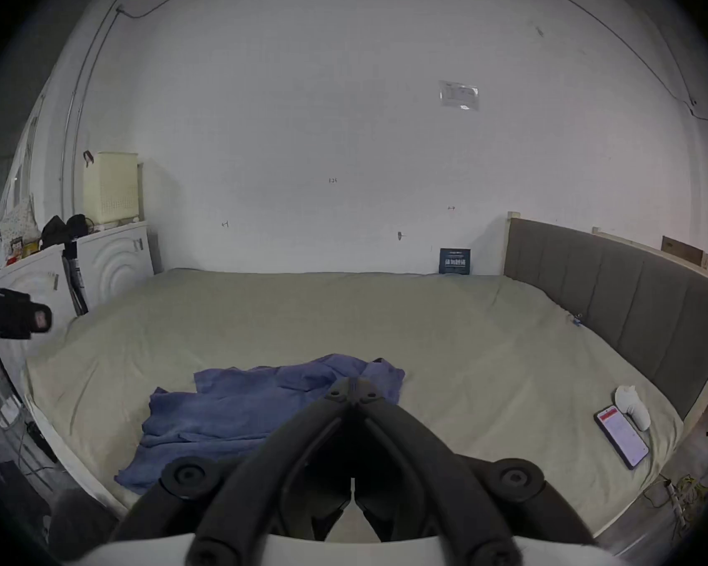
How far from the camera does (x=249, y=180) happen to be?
1.12 metres

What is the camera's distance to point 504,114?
0.90m

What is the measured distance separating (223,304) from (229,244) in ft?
1.96

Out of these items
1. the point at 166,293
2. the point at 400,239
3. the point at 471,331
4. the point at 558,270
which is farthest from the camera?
the point at 400,239

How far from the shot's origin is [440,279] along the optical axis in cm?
105.5

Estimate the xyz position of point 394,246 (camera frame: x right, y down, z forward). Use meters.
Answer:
(0.208, -0.186, 1.187)

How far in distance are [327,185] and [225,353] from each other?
0.91 m

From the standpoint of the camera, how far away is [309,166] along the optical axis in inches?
42.65

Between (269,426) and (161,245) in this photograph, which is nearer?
(269,426)

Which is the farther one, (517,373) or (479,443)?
(517,373)

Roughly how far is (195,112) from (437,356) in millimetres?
1755

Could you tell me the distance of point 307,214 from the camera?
1.16 m

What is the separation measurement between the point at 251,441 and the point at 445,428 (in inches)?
11.94

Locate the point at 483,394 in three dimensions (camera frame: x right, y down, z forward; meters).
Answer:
(0.249, 0.217, 0.381)

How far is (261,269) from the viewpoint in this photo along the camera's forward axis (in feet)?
4.16

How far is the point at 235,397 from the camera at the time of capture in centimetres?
35.6

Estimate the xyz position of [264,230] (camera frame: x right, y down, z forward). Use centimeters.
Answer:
(-48.4, -28.2, 120.0)

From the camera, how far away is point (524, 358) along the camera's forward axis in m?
0.45

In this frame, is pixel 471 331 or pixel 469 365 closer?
pixel 469 365

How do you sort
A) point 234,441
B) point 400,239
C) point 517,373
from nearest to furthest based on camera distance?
point 234,441 → point 517,373 → point 400,239

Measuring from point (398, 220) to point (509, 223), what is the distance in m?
0.60

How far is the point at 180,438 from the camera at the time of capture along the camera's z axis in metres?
0.24

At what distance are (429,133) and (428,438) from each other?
4.166 feet
